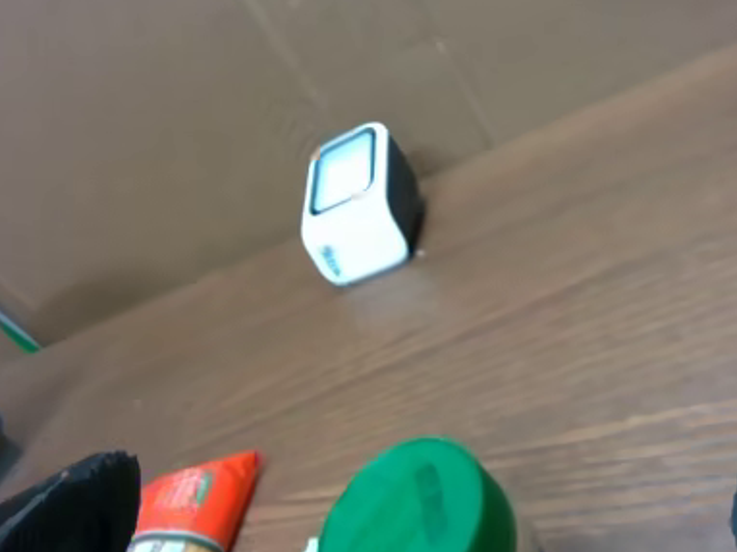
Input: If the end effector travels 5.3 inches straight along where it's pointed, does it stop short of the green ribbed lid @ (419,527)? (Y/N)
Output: N.
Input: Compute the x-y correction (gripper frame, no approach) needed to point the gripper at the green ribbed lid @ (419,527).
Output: Left: 0.3 inches, then down: 3.6 inches.
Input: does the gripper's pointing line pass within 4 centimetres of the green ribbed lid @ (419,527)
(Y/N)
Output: N.
